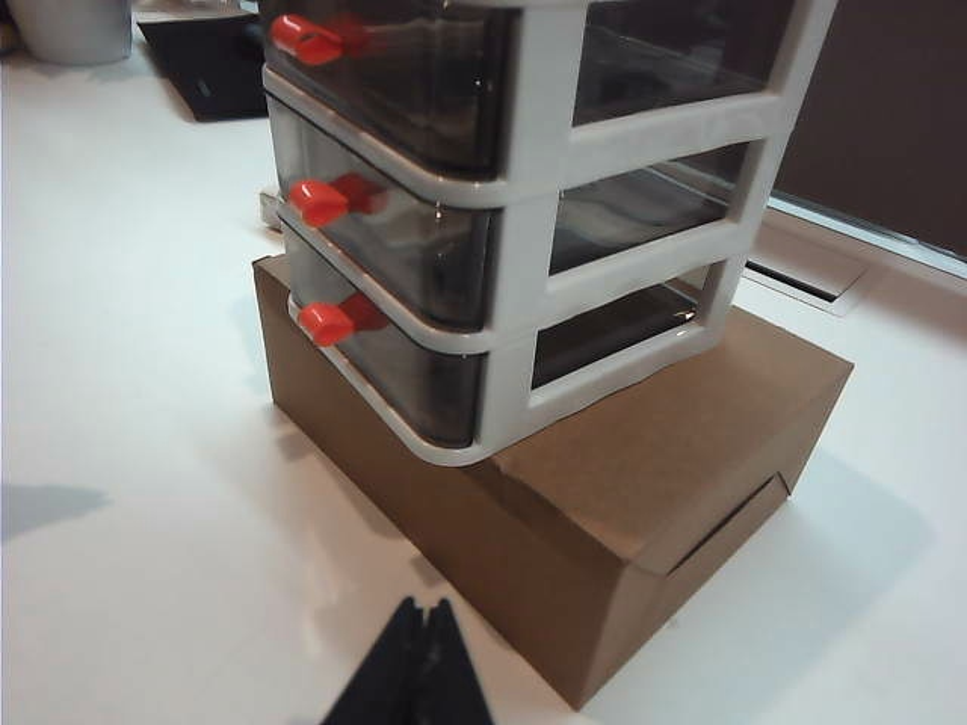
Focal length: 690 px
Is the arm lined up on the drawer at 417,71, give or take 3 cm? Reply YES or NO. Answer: NO
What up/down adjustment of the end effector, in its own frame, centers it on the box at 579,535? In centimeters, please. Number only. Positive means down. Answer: 8.7
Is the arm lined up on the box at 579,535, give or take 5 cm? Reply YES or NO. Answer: NO
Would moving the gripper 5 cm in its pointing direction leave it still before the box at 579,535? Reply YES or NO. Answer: YES
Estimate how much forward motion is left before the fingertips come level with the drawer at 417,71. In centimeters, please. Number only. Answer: 12.9
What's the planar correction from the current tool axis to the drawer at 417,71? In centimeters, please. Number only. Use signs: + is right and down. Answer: -1.3, -5.2
